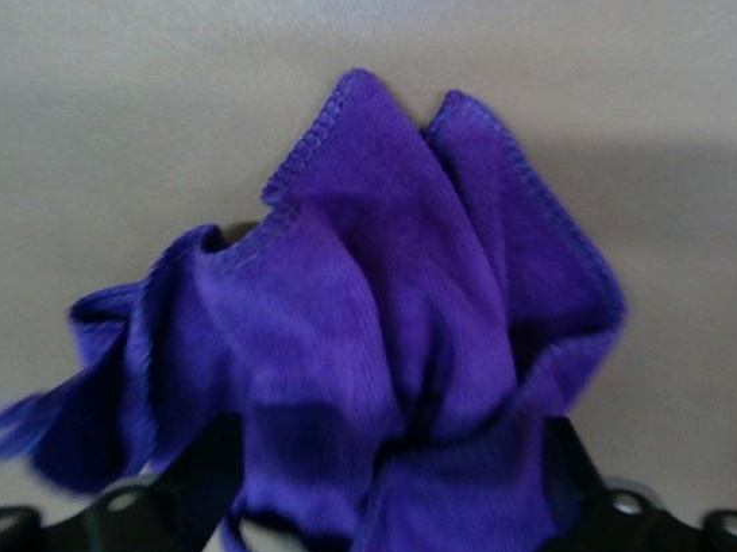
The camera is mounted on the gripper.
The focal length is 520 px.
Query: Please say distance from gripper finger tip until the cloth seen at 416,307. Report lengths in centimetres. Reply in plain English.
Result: I'd put it at 4.6 centimetres.
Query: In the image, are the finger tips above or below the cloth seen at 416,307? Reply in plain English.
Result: In the image, the finger tips are below the cloth seen at 416,307.
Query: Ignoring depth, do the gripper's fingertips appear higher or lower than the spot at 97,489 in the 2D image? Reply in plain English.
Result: In the 2D image, the gripper's fingertips appear higher than the spot at 97,489.
